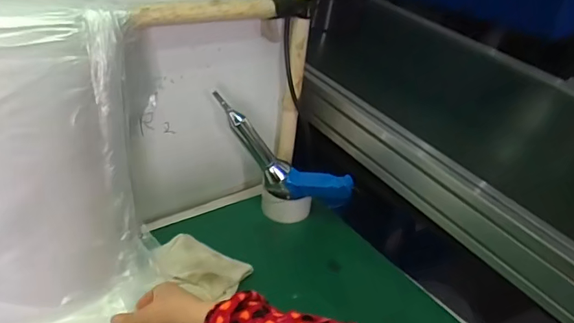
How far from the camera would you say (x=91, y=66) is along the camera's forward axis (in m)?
0.497

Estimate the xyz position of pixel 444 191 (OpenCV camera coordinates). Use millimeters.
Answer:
(219, 41, 627)

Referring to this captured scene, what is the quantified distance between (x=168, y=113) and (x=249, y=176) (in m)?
0.213

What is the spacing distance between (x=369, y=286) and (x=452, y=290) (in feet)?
2.012

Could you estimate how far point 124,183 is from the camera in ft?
1.906

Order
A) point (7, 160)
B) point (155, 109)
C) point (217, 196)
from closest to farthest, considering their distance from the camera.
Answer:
point (7, 160)
point (155, 109)
point (217, 196)

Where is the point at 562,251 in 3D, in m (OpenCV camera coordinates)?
(0.318, 0.104, 0.520)

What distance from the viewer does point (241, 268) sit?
0.631 m

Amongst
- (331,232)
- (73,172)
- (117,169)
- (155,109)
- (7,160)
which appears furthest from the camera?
(331,232)

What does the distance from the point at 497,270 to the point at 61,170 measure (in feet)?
1.817

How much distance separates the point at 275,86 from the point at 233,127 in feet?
0.397

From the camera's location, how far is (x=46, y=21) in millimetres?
460

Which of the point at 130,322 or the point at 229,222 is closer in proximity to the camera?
the point at 130,322

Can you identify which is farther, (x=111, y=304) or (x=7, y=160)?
(x=111, y=304)

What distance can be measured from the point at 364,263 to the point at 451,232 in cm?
13.1

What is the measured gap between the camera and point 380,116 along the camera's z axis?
0.716 meters

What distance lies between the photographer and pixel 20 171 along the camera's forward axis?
477 mm

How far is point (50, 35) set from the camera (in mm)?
461

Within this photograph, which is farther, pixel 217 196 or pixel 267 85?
pixel 217 196

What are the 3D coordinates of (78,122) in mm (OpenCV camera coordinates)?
(-232, -44, 501)

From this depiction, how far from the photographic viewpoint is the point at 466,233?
0.613 metres

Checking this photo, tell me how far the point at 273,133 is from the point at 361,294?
0.317m

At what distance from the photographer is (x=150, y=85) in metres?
0.606
